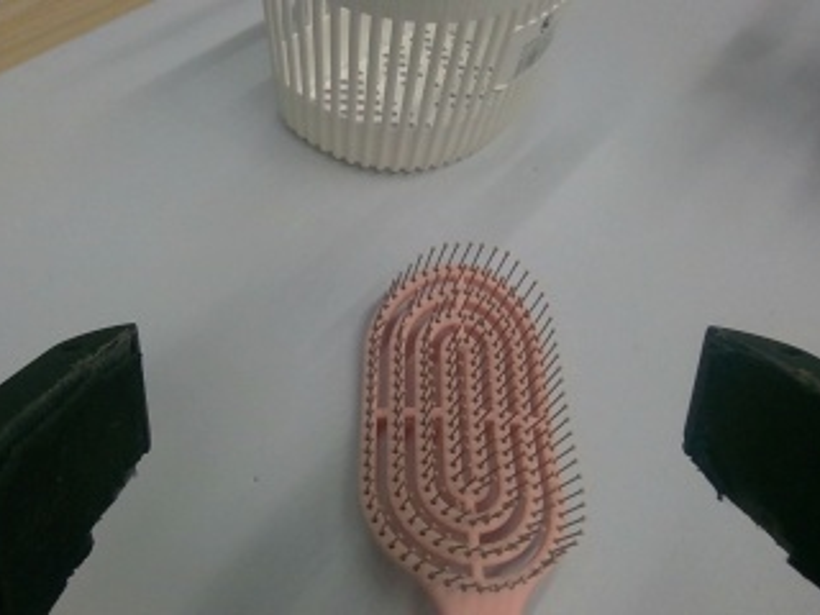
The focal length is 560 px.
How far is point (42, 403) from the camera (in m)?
0.065
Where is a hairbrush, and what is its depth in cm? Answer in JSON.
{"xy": [470, 480], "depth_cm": 18.8}
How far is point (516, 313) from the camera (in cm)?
23.0
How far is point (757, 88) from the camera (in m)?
0.342
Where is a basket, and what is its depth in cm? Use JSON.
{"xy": [401, 70], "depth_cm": 22.0}
